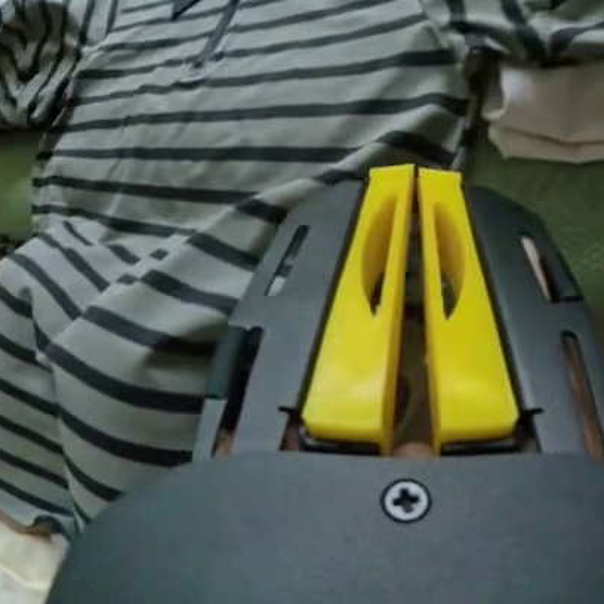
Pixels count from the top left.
farther from lens, the striped t-shirt located at (270,89) or pixel (62,233) - Pixel (62,233).
closer to camera (pixel (560,188) vs pixel (154,123)) - Pixel (560,188).
extra camera distance pixel (578,225) compared to pixel (521,52) - 3.9 centimeters.
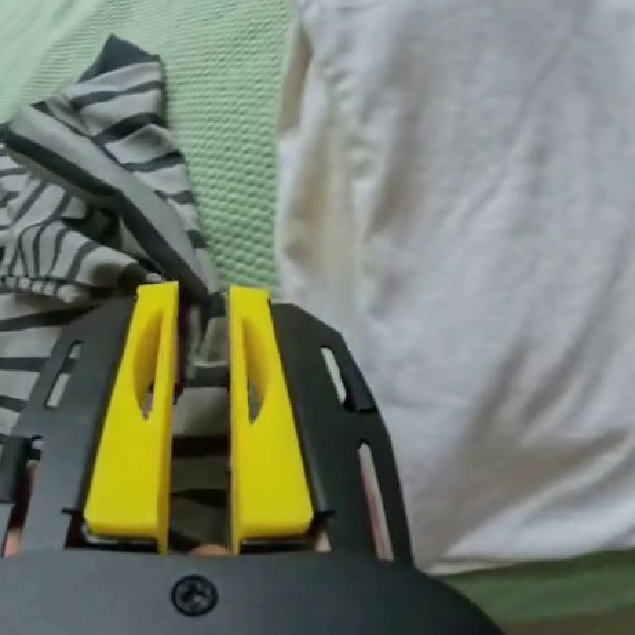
farther from lens, the white garment located at (536,212) or pixel (193,62) - Pixel (193,62).
closer to camera (pixel (412,245) vs pixel (87,532)) - Pixel (87,532).
